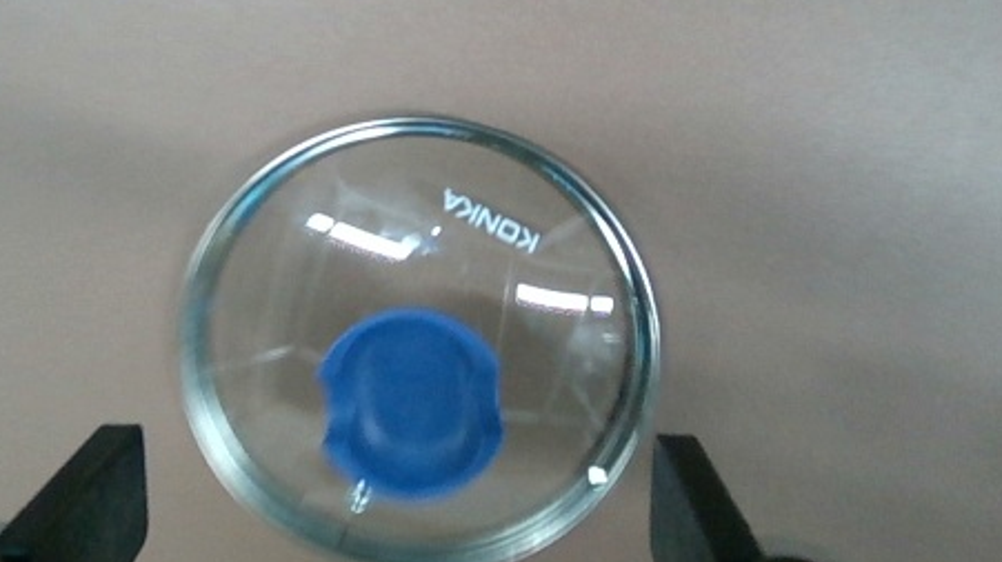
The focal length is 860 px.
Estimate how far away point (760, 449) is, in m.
0.316
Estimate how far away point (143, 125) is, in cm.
30.1
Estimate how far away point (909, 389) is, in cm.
31.3
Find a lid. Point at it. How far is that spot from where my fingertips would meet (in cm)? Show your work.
Where the fingertips would meet: pixel (399, 481), depth: about 16.4 cm
Lid: pixel (416, 345), depth: about 25.5 cm
Ahead = object depth - fingertip depth = 25.5 - 16.4 = 9.1 cm
Right of the fingertips: about -0.1 cm
Down from the fingertips: about -0.6 cm
Distance = sqrt(ahead^2 + right^2 + down^2) = sqrt(9.1^2 + (-0.1)^2 + (-0.6)^2) = 9.1 cm
